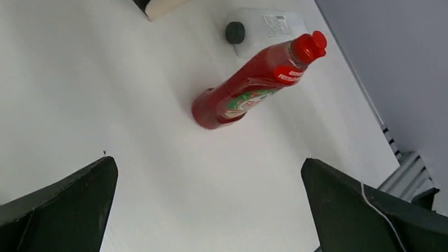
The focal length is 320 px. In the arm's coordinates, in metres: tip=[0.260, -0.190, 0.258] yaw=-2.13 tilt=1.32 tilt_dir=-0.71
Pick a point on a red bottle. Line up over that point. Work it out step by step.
Red bottle: pixel (254, 82)
Where the gripper would land: (95, 222)
Gap right in the picture ≈ 0.124 m
Gap up in the picture ≈ 0.150 m
Picture right, in the arm's axes = (cos(yaw), sin(yaw)) = (cos(-2.13), sin(-2.13)) = (-0.531, -0.848)
Picture up, in the arm's axes = (-sin(yaw), cos(yaw)) = (0.848, -0.531)
Move = gap right × picture right + gap up × picture up = 0.124 × (-0.531, -0.848) + 0.150 × (0.848, -0.531) = (0.061, -0.185) m
Target = tip + move = (0.260, -0.190) + (0.061, -0.185) = (0.321, -0.375) m
Distance to move = √(0.061² + (-0.185)²) = 0.195 m
Lined up before the move (within 0.02 m)? 0.195 ≥ 0.02, so no
